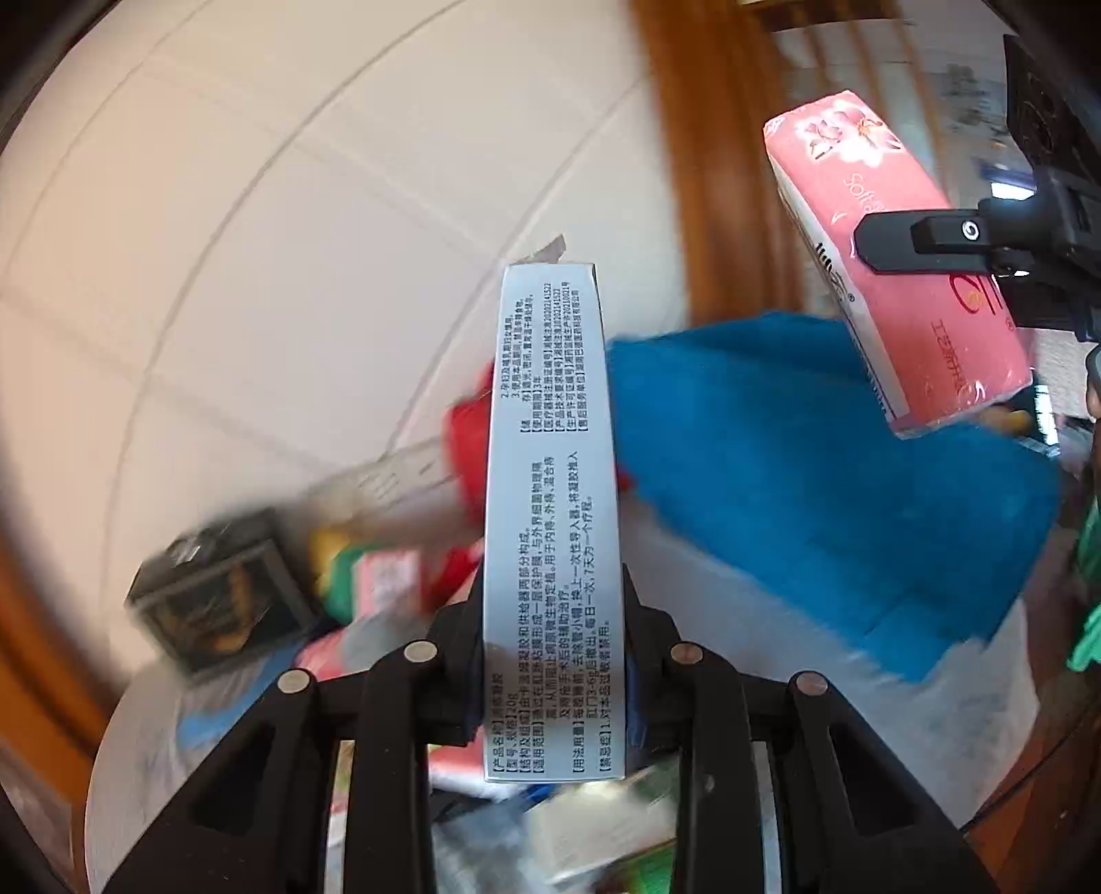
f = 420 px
Please work out how wide the long silver box is. Roughly is fine.

Looks like 0.03 m.

From the long silver box seen at (551, 496), how far is the table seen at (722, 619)? Roughly is fine.

0.47 m or so.

Quick one: the long silver box or the table, which is farther out from the camera?

The table is more distant.

